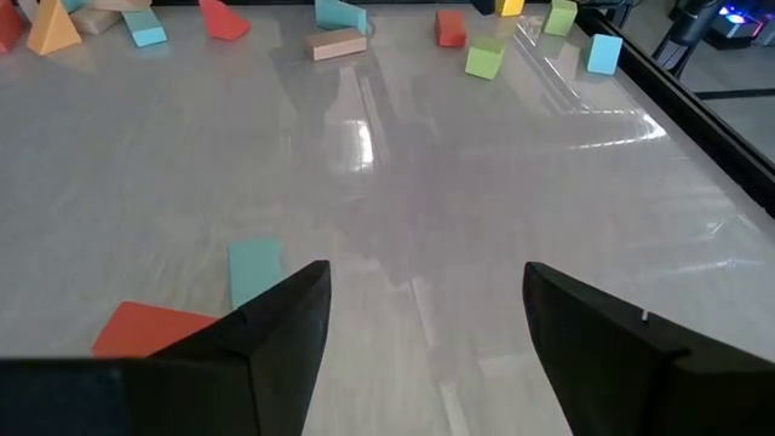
To bring the yellow-green block at (486, 50) and the gripper together by moving only the yellow-green block at (486, 50), which way should it go in the camera view: left or right?

left

To stop the yellow-green block at (486, 50) from being pushed sideways into the tan block at (337, 42), which side of the yellow-green block at (486, 50) should a stopper go on, left or right, as the camera sees it?

left

If the teal block at (257, 273) and the red block at (227, 26) swapped places, would the teal block at (257, 273) end up farther from the camera than it is now?

yes

If a photographer sorted just the teal block at (257, 273) and the red block at (227, 26) into near and far layers, would the teal block at (257, 273) go in the foreground or the background?

the foreground

Measuring in pixels up from the bottom edge of the photo, is the yellow-green block at (486, 50) at a greater height than the teal block at (257, 273)?

yes

Moving sideways, through which edge could the teal block at (257, 273) leave the frame only after the longer trip: right or left?

right

